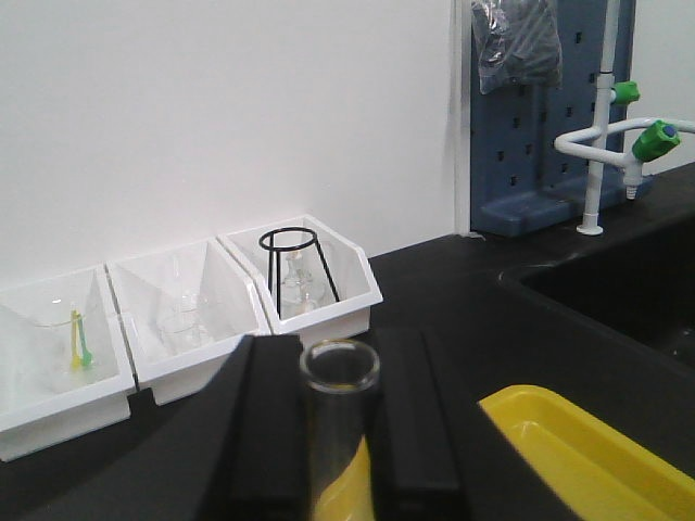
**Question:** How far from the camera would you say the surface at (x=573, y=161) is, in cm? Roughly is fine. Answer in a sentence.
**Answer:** The surface at (x=573, y=161) lies at roughly 110 centimetres from the camera.

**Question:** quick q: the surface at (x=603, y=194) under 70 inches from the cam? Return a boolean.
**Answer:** true

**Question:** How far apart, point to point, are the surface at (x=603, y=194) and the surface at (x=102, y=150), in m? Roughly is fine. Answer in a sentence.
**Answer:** The actual distance between the surface at (x=603, y=194) and the surface at (x=102, y=150) is close to 0.89 metres.

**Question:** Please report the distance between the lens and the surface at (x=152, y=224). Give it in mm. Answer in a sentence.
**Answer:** The surface at (x=152, y=224) appears at a camera distance of 770 millimetres.

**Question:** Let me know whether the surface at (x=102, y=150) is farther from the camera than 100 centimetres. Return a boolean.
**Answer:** false

